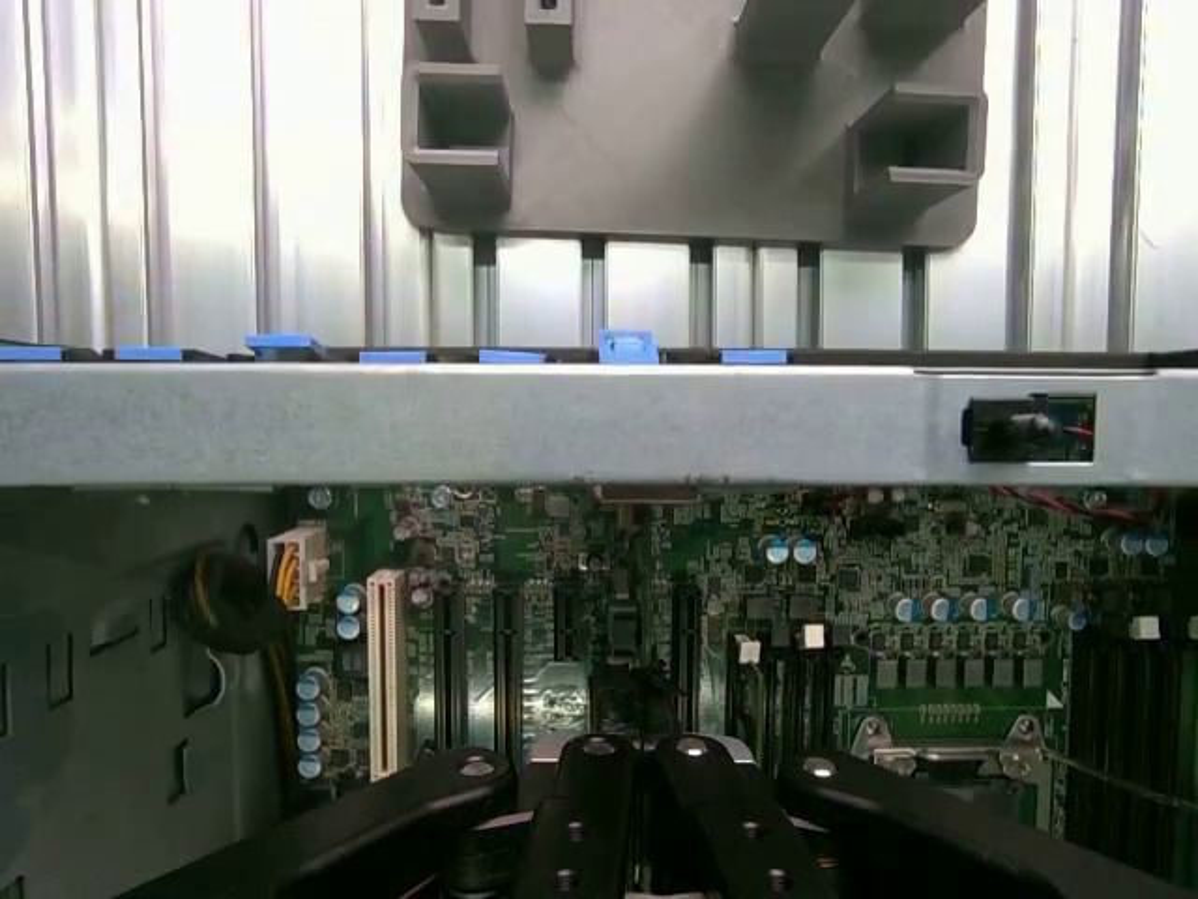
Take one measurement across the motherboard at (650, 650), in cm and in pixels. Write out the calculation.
Physical size: about 27.3 cm
Opposite edges: (296, 641), (1069, 661)
Size in pixels = sqrt((1069 - 296)^2 + (661 - 641)^2) = 773 px
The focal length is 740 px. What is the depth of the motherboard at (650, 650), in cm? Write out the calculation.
Distance = focal length * physical size / size in pixels = 740 * 27.3 / 773 = 26.1 cm
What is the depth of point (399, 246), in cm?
26.7
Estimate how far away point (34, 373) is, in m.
0.101
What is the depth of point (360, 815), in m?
0.089
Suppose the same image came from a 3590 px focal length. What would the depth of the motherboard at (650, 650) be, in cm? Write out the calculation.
Distance = focal length * physical size / size in pixels = 3590 * 27.3 / 773 = 126.8 cm
